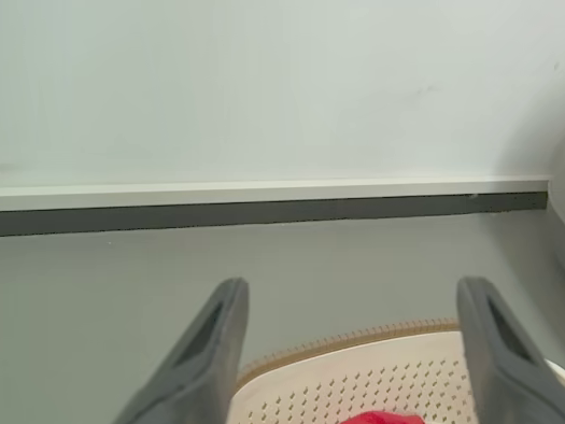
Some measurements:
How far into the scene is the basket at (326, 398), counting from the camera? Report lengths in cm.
Around 47.7 cm
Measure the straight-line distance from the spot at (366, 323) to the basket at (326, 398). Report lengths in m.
Around 0.188 m
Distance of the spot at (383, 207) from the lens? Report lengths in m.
Around 0.803 m
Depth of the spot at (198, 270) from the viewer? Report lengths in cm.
Around 69.2 cm
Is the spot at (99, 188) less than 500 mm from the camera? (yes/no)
No
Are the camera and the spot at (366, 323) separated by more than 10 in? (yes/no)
Yes
